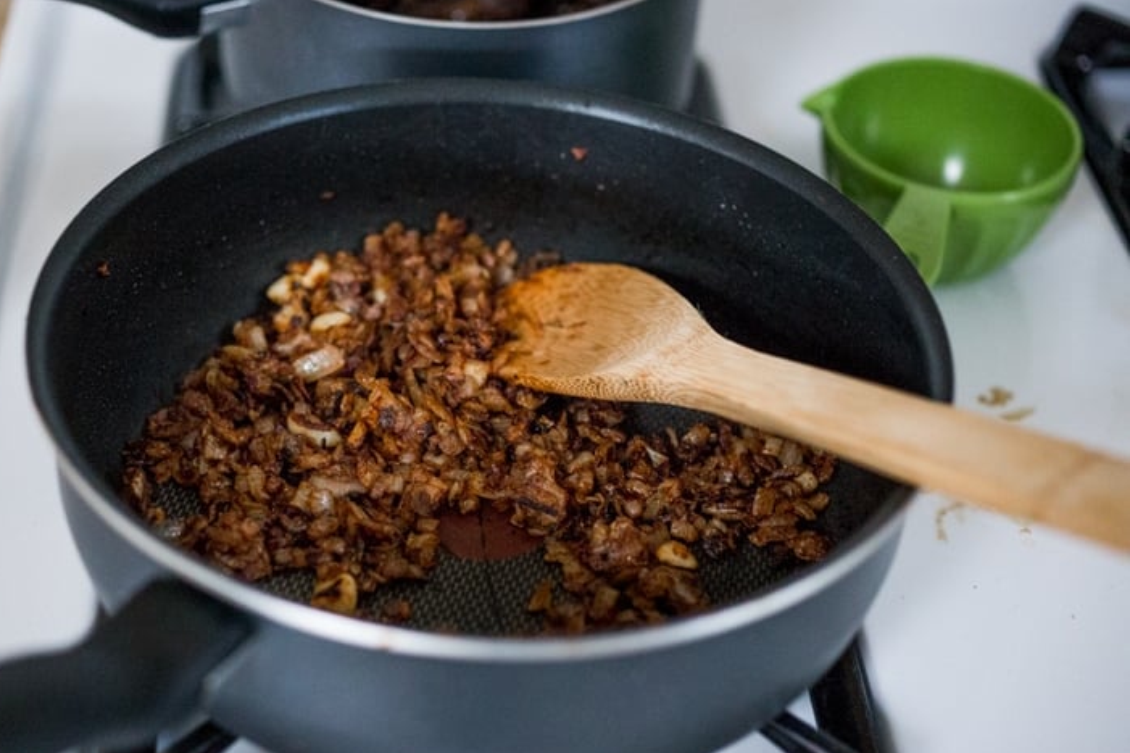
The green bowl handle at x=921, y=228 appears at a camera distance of 29.8 inches.
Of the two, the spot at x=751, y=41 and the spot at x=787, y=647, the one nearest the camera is the spot at x=787, y=647.
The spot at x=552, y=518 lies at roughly 27.2 inches from the camera.
